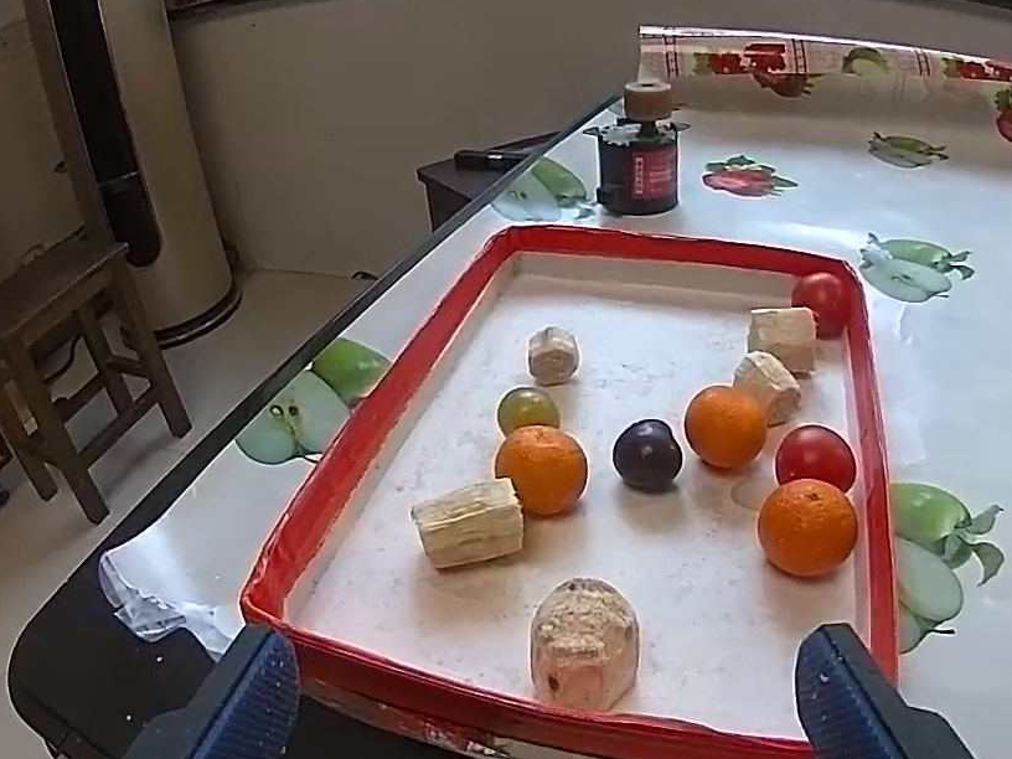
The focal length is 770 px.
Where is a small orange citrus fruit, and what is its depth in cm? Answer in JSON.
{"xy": [806, 525], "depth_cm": 25.1}
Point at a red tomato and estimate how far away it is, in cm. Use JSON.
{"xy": [814, 452], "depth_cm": 28.0}
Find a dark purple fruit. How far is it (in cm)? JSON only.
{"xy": [648, 458], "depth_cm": 29.3}
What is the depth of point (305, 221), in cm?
206.1
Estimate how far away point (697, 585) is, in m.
0.264
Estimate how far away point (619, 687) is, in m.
0.225
